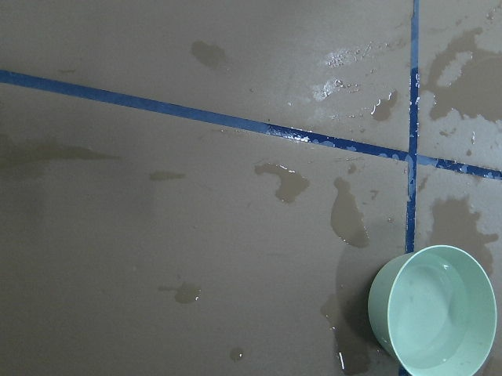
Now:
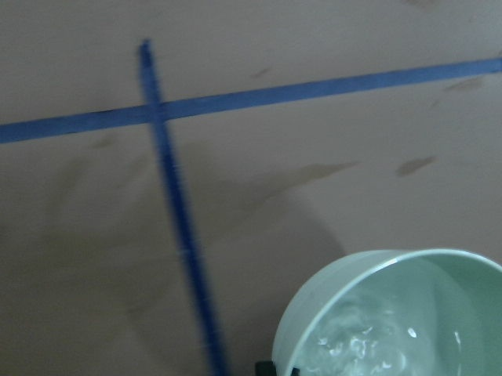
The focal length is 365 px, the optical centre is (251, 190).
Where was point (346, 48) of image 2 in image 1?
[139, 76]
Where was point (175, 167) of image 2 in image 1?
out of view
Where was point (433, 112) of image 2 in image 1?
[196, 142]
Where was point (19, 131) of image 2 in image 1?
out of view
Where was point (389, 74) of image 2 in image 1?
[168, 104]
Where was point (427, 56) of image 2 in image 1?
[204, 102]
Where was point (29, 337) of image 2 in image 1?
out of view
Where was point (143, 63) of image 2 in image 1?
out of view
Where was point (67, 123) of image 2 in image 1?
out of view
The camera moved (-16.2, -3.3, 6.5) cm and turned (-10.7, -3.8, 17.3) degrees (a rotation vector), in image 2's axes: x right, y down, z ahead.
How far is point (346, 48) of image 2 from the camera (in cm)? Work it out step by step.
Match in image 1: (139, 76)
Lens distortion: small
With the camera's turn undone = (139, 76) rotated by (10.7, 3.8, -17.3) degrees = (117, 38)
Disparity in x = 117 − 346 = -229 px
Pixels from centre = 117 − 251 = -134 px
Depth = (focal length × move right − pixels from centre × move ahead) ÷ disparity = (365 × (-16.2) − (-134) × 6.5) ÷ (-229) = (-5913 − (-871)) ÷ (-229) = -5042 ÷ (-229) = 22.0 cm
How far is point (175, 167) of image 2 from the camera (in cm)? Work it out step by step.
Match in image 1: out of view, so can't triangulate
Depth by eye ≈ 20.0 cm
